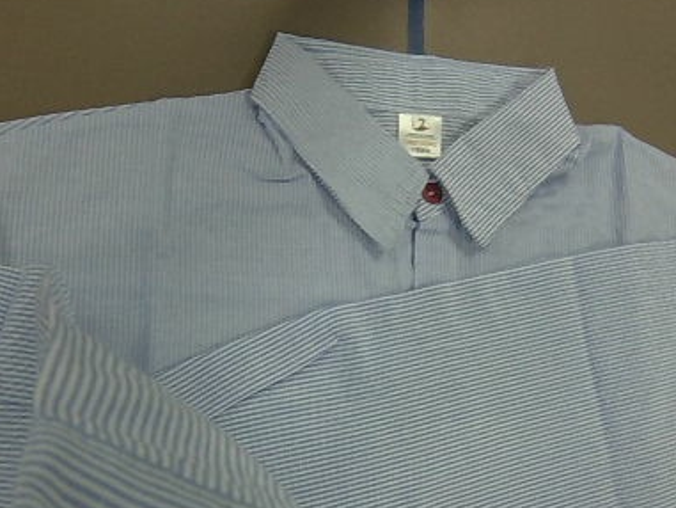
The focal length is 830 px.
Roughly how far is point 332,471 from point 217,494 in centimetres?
22.4

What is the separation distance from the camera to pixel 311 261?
0.425 m

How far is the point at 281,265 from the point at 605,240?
0.199 meters

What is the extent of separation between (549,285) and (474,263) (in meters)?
0.047

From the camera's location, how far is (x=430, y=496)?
1.350 ft

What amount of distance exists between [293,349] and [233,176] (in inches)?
3.65

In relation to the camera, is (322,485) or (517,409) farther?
(517,409)

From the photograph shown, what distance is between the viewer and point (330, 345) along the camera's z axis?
0.416 meters

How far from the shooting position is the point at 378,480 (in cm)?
40.5

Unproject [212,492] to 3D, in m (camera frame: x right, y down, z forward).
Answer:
(-0.029, 0.054, 0.184)

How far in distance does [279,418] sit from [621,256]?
22.8 cm

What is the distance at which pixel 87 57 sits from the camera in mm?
417

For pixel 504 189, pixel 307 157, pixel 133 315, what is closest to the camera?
pixel 133 315

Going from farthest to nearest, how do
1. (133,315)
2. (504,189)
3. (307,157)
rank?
1. (504,189)
2. (307,157)
3. (133,315)

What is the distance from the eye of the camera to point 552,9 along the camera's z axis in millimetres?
518

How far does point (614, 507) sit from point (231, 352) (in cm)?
22.7

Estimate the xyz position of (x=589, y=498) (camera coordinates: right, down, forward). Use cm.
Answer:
(13.7, 13.3, 44.1)

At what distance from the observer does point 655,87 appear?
52.9 cm

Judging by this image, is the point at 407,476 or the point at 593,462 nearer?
the point at 407,476

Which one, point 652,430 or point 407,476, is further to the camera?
point 652,430

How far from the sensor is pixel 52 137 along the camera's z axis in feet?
1.307

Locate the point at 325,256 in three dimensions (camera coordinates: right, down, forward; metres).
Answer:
(-0.006, 0.002, 0.428)

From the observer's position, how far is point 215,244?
1.349 feet
